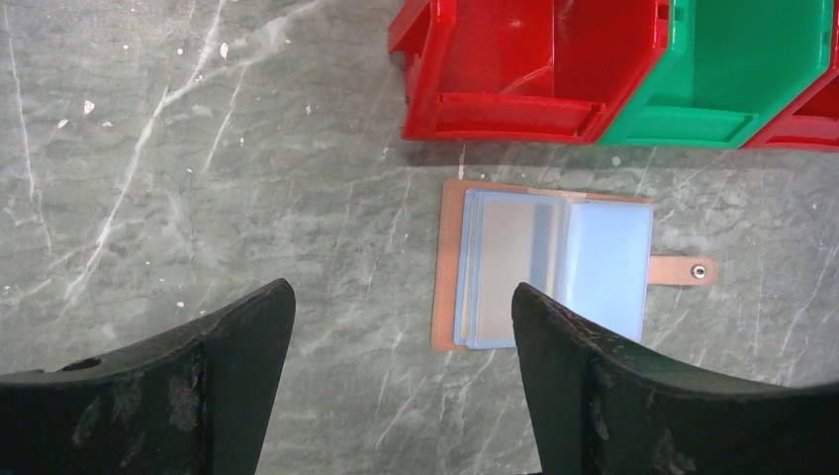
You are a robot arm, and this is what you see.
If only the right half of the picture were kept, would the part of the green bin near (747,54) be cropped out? no
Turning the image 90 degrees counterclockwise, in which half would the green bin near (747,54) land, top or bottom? top
